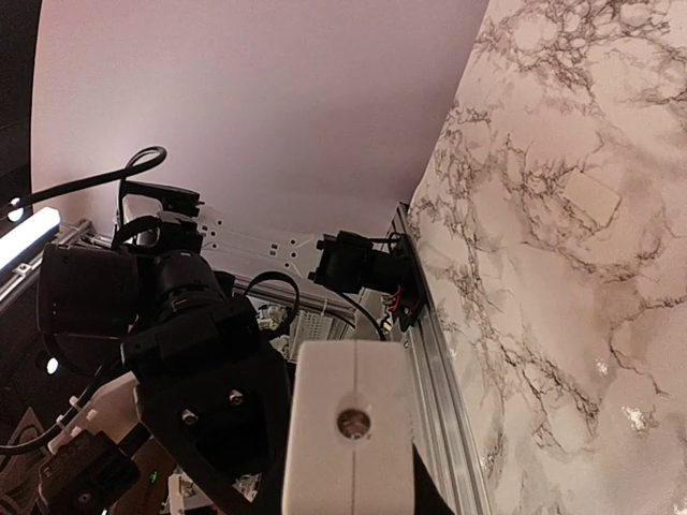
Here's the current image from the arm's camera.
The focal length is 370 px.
So how far away from us is the spot at pixel (487, 495) in this picture, in centimeters? Reply in plain English. Close to 23.2 centimeters.
So how far away from us is the spot at pixel (166, 167) in this picture, in centimeters? Reply in plain English. Close to 71.7 centimeters.
So how far away from us is the spot at pixel (642, 328) in this picture, in centimeters? Reply in plain English. Close to 15.4 centimeters.
So how far away from us is the spot at pixel (400, 57) in this picture, in centimeters? Reply in plain English. Close to 59.2 centimeters.
So how far away from us is the spot at pixel (484, 347) in this picture, in centimeters? Reply in plain English. Close to 31.6 centimeters.
So how far away from us is the spot at pixel (602, 313) in this picture, in centimeters? Reply in plain English. Close to 18.9 centimeters.
Say the depth of the spot at pixel (179, 94). (in centimeters) Reply in plain English. Looks like 63.7 centimeters.
